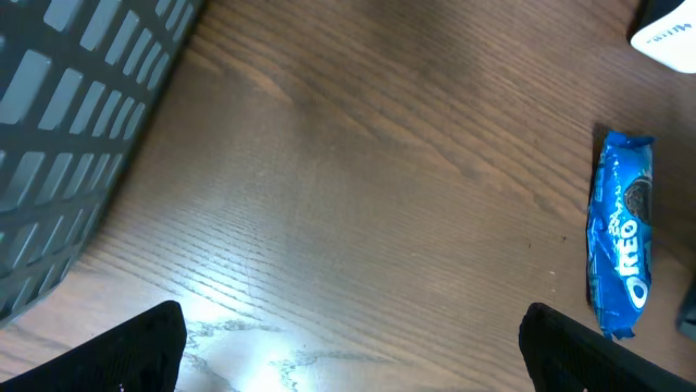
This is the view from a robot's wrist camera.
1. Sideways, where's the blue Oreo pack compared to the fingertips in millimetres?
Close to 256 mm to the right.
